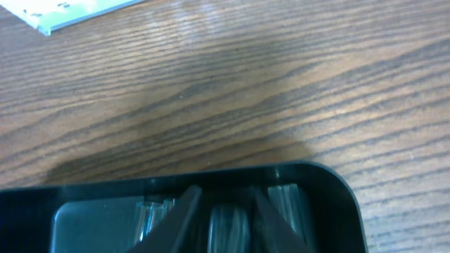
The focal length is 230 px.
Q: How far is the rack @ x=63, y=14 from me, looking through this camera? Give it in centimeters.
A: 18 centimetres.
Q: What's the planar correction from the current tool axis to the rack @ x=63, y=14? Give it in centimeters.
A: Left by 13 centimetres, up by 7 centimetres.
